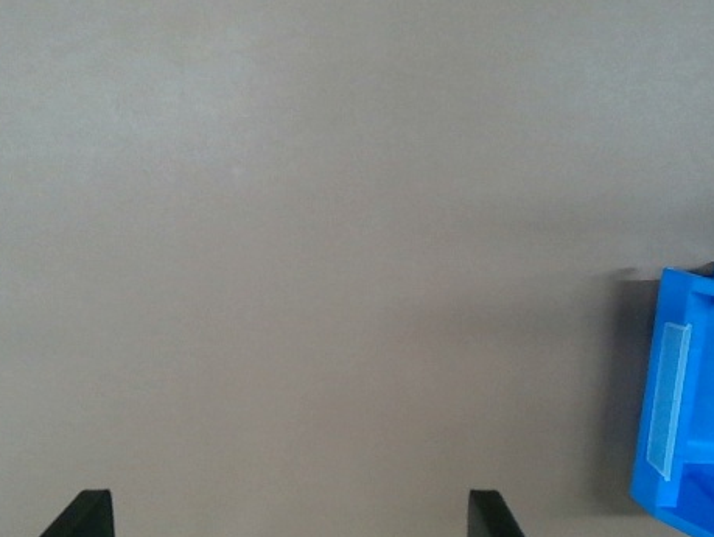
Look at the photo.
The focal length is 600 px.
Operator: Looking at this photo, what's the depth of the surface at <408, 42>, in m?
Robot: 0.577 meters.
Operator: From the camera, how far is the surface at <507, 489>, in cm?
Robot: 66.4 centimeters.
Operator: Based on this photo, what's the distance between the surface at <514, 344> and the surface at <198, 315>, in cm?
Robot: 33.3 centimeters.
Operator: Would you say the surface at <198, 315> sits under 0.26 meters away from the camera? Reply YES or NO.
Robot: NO.
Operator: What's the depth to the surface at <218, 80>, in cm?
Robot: 58.5 centimeters.
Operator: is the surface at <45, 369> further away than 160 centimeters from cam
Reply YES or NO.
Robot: NO.
